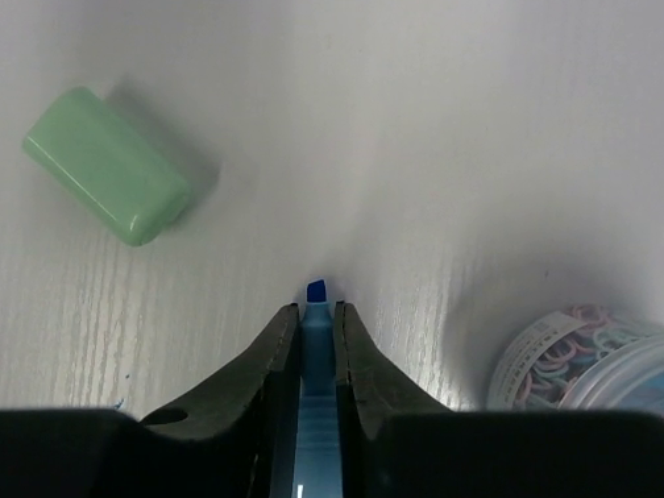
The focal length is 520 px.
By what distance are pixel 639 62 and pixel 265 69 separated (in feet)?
0.355

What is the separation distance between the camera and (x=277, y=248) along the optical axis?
152mm

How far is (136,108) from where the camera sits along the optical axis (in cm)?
15.0

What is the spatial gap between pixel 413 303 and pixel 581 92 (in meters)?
0.078

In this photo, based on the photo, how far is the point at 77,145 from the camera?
134 millimetres

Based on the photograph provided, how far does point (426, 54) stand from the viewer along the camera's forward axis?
0.487 ft

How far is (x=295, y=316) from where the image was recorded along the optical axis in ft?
0.432

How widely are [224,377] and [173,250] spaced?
0.227 ft

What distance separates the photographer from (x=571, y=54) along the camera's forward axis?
0.148m

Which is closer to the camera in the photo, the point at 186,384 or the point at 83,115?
the point at 83,115

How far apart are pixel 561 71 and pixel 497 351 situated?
84 mm

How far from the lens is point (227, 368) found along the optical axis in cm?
9.8

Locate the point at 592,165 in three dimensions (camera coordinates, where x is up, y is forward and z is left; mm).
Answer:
(24, 150, -76)

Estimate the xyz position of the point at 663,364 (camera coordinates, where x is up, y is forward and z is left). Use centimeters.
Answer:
(-2.3, 10.1, -6.6)

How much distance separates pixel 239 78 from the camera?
14.9cm

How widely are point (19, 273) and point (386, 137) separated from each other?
0.115 metres

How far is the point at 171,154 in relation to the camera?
15.0 centimetres

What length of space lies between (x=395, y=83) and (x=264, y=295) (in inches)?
2.84

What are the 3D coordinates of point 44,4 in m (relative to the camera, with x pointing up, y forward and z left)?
(0.070, 0.148, 0.082)
